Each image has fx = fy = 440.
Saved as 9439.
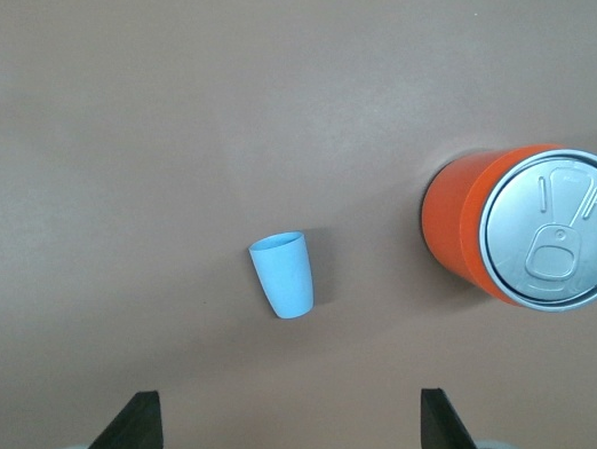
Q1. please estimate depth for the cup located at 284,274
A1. Around 59.5 cm.

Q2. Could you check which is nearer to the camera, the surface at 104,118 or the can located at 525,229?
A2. The can located at 525,229.

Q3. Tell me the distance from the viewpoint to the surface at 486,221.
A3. Around 44.1 cm.

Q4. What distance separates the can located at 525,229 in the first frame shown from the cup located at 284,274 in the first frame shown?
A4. Around 30.2 cm.

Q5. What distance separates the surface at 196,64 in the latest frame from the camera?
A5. Around 62.6 cm.

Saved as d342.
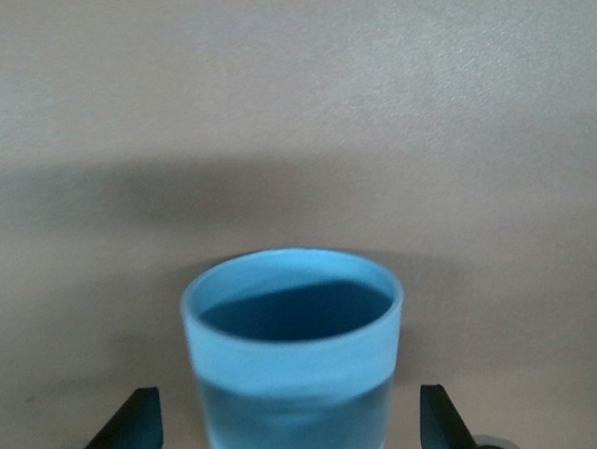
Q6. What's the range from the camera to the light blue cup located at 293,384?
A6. Around 14.7 cm.

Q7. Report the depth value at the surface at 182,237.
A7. Around 19.3 cm.

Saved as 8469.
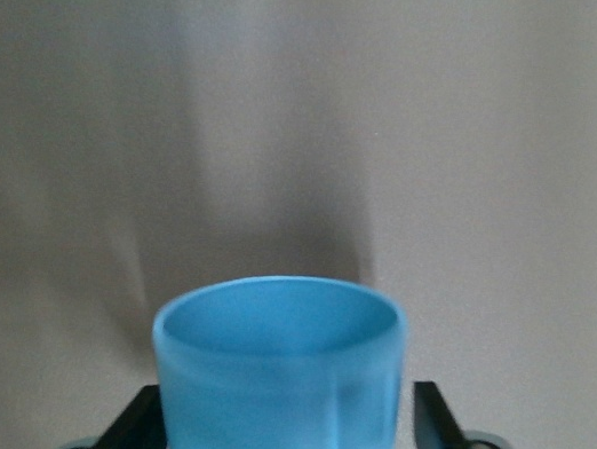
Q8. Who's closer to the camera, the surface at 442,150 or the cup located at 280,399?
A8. The cup located at 280,399.

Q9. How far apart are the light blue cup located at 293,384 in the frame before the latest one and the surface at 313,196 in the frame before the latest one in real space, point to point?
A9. Around 7.7 cm.

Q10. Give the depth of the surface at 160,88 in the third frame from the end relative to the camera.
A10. Around 63.1 cm.

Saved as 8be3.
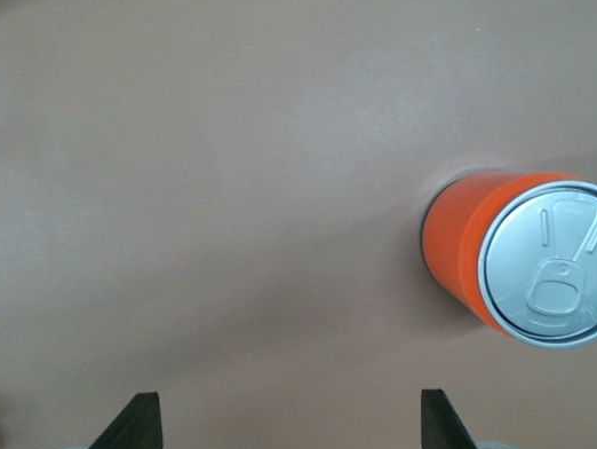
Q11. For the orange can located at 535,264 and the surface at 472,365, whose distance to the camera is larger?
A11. The surface at 472,365.

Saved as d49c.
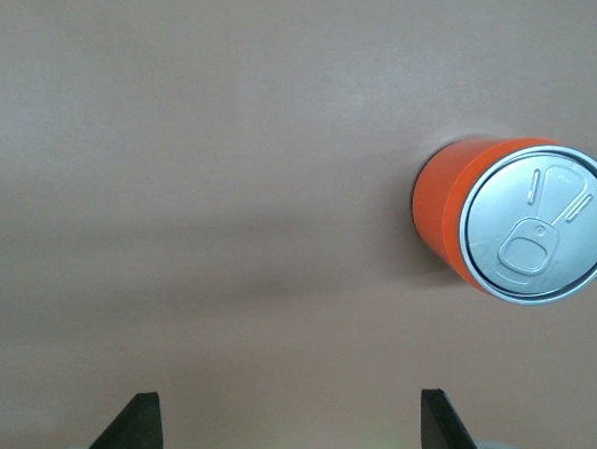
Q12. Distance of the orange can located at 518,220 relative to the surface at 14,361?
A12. Around 78.1 cm.

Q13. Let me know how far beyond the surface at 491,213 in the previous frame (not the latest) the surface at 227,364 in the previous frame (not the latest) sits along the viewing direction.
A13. Around 23.1 cm.

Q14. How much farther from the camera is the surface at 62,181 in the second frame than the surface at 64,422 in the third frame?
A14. 2.6 cm.

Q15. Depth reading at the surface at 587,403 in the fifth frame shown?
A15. Around 68.7 cm.

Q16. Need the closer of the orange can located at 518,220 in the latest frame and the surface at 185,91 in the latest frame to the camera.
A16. The orange can located at 518,220 in the latest frame.

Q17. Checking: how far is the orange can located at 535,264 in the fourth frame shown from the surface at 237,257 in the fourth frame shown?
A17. Around 38.9 cm.

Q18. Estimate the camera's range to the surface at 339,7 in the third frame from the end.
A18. Around 16.8 cm.

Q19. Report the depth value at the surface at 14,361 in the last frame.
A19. Around 73.3 cm.

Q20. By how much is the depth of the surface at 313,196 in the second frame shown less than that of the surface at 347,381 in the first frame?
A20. 48.5 cm.

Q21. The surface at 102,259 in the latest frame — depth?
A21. Around 69.0 cm.

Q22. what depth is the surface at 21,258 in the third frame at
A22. Around 16.0 cm.

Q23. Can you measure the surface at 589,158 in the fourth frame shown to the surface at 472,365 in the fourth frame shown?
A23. Around 34.0 cm.

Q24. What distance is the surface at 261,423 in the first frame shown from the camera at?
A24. Around 68.2 cm.

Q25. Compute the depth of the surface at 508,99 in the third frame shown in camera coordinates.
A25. Around 17.9 cm.

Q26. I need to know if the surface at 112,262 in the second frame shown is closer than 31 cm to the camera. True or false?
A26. True.

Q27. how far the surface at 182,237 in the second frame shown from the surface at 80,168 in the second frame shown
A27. Around 5.1 cm.

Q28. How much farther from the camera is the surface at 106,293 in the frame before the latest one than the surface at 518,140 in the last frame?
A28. 20.1 cm.

